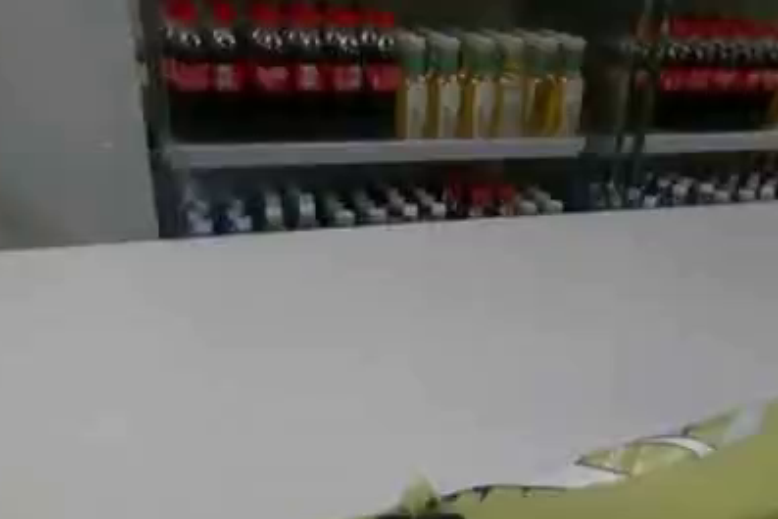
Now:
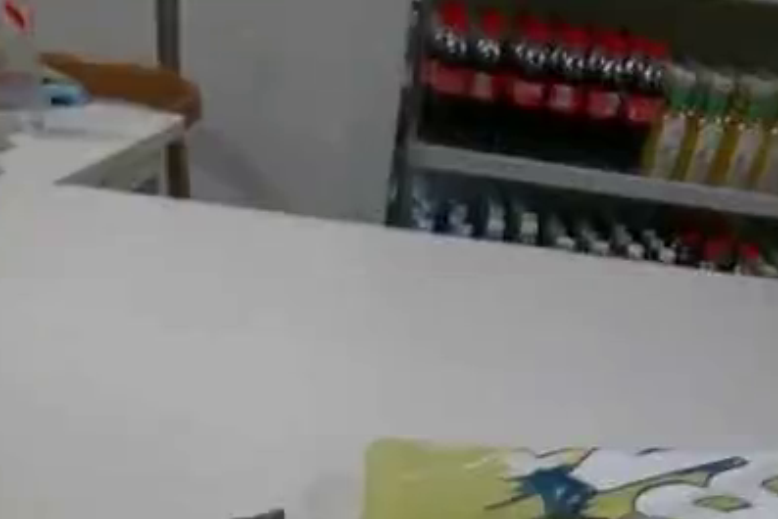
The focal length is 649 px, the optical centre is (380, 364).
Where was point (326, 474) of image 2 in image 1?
[102, 516]
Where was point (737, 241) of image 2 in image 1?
[496, 184]
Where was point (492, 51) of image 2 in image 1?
[228, 41]
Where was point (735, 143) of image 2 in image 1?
[473, 97]
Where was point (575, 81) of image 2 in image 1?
[316, 60]
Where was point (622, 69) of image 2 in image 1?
[357, 42]
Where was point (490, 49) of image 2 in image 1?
[226, 39]
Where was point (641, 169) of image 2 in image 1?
[397, 134]
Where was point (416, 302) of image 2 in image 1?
[182, 313]
